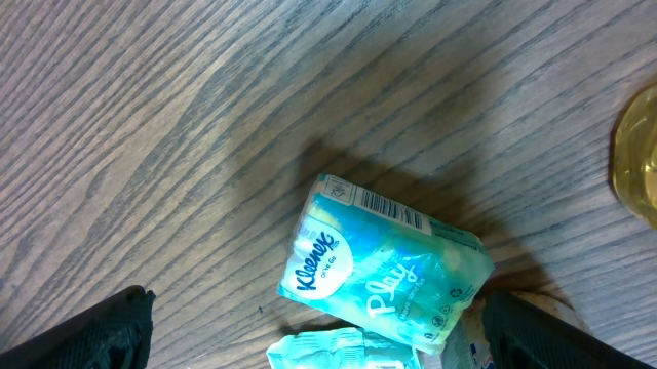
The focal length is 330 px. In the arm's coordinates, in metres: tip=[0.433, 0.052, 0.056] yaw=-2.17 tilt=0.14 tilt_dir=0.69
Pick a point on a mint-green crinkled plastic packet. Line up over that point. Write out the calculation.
Mint-green crinkled plastic packet: pixel (386, 268)
Going straight down, the gripper lands at: (337, 241)
Gap right in the image ~ 0.019 m
Gap up in the image ~ -0.010 m
Image right, in the arm's axes = (cos(yaw), sin(yaw)) = (cos(-2.17), sin(-2.17)) = (-0.564, -0.826)
Image up, in the arm's axes = (-sin(yaw), cos(yaw)) = (0.826, -0.564)
Move = gap right * image right + gap up * image up = 0.019 * (-0.564, -0.826) + (-0.010) * (0.826, -0.564) = (-0.019, -0.010) m
Target = tip + move = (0.433, 0.052) + (-0.019, -0.010) = (0.414, 0.042) m
Distance to move = sqrt((-0.019)**2 + (-0.010)**2) = 0.021 m
Lined up before moving (within 0.02 m)? 0.021 >= 0.02, so no
